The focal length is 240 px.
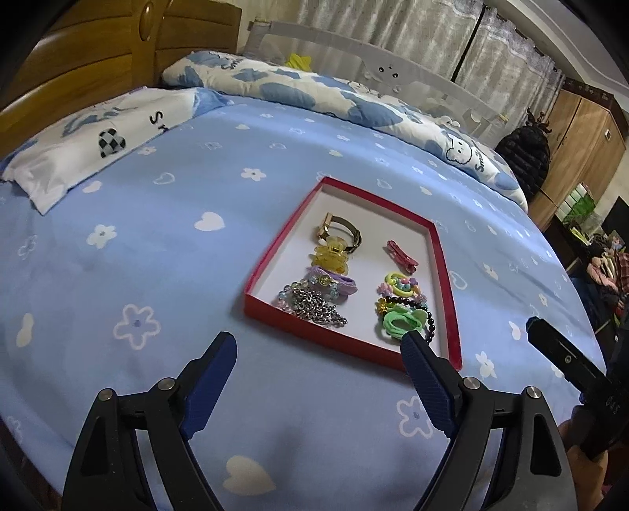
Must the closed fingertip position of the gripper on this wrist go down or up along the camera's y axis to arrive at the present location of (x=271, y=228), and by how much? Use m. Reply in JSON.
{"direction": "up", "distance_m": 0.085}

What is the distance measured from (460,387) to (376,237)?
30.1cm

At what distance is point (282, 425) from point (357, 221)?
302 millimetres

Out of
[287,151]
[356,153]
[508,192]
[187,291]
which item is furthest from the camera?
[508,192]

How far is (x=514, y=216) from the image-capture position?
83.4 centimetres

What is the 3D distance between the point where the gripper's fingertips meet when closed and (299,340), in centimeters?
7.6

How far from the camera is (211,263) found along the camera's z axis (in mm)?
231

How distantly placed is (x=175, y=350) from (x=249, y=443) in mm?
90

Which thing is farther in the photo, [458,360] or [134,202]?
[134,202]

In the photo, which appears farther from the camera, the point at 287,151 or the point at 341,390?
the point at 287,151

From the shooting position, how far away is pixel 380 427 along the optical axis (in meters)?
0.16

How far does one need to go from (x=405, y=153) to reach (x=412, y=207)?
1.376 feet

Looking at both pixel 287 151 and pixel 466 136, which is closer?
pixel 287 151

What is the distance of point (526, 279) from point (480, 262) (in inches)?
8.31

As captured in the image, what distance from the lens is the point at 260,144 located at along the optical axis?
18.54 inches

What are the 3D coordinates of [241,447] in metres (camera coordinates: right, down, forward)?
(-0.052, 0.122, 0.127)

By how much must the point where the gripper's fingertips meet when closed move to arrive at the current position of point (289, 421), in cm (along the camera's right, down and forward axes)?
(-2.1, 7.5, 2.0)

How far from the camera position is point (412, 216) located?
398 mm

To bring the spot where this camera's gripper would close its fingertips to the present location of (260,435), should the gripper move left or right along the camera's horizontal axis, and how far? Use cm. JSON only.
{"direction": "left", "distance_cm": 4.0}

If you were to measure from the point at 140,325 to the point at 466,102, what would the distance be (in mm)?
1925

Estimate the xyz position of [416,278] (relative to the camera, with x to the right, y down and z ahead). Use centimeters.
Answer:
(13.4, 1.3, 31.2)

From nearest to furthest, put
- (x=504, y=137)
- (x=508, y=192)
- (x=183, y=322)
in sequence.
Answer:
1. (x=183, y=322)
2. (x=508, y=192)
3. (x=504, y=137)

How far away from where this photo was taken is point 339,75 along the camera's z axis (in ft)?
3.94

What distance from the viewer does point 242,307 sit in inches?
8.16

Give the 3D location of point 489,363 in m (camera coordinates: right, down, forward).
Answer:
(0.222, 0.123, 0.240)

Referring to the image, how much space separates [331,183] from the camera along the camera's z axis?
1.307 ft

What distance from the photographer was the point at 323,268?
0.861 feet
